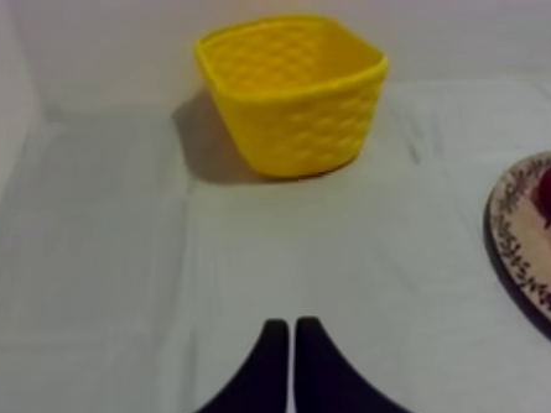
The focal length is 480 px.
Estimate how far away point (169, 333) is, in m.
0.386
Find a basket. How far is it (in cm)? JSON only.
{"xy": [294, 73], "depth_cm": 65.5}
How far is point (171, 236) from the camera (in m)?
0.474
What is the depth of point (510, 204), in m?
0.453
